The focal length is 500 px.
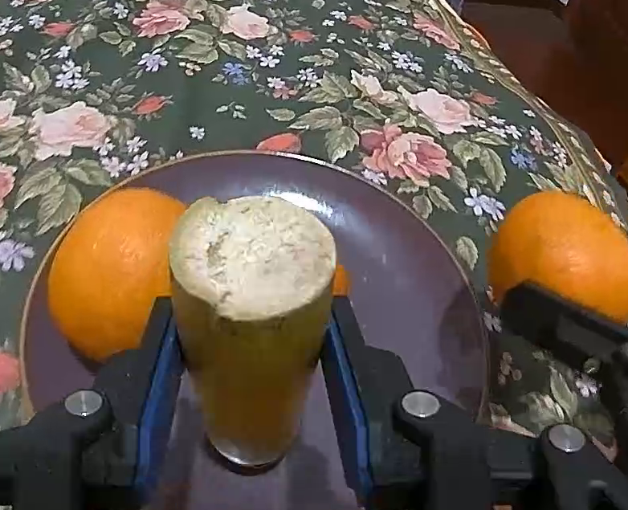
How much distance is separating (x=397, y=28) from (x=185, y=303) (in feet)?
1.310

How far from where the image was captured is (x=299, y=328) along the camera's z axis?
93 mm

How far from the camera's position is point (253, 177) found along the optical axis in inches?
9.61

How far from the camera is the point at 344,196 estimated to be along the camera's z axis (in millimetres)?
247

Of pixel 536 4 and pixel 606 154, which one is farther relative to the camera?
pixel 536 4

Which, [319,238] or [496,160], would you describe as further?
[496,160]

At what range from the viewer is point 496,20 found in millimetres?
1783

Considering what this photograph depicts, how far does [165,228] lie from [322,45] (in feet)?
0.843

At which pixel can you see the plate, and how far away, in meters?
(423, 279), 0.231 meters

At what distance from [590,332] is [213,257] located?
10.9 cm

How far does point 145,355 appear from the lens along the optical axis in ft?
0.305

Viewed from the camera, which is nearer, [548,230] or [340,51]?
[548,230]

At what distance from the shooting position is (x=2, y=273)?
19.1 cm

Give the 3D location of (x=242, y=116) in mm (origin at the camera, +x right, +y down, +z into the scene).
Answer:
(-45, -88, 303)

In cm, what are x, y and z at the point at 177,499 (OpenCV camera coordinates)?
(-4.6, 9.0, 15.9)

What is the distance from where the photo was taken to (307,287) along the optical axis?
9.0 cm

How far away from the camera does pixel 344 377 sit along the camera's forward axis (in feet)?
0.307

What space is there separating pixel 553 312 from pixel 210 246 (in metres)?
0.105
